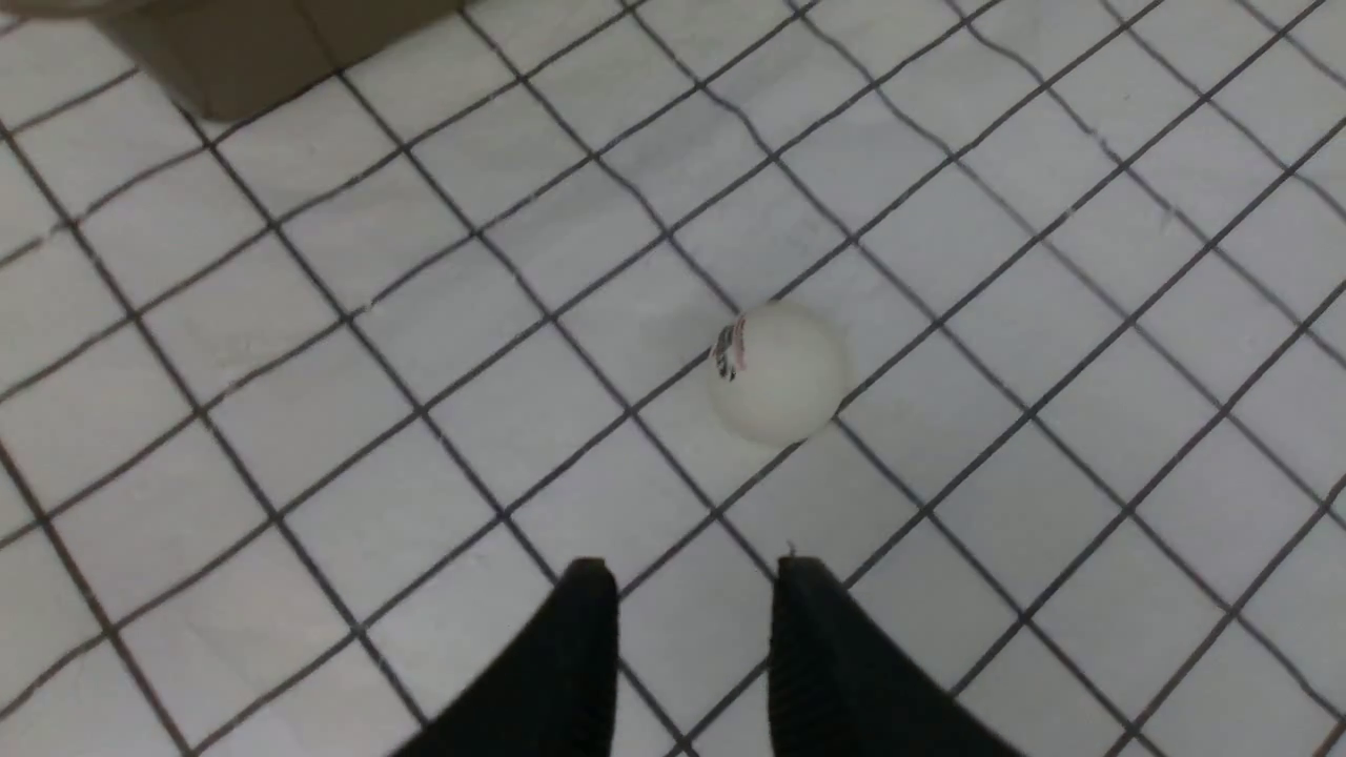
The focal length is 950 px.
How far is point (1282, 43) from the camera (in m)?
0.367
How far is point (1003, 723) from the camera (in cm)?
26.2
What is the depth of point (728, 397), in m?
0.265
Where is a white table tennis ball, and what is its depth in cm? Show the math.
Position in the image: (778, 353)
Endpoints: (719, 414), (836, 333)
Apparent size = sqrt((836 - 719)^2 + (414 - 333)^2) = 142 px
Physical size: about 4.0 cm
Distance from the camera = focal length * physical size / apparent size = 950 * 4.0 / 142 = 26.8 cm
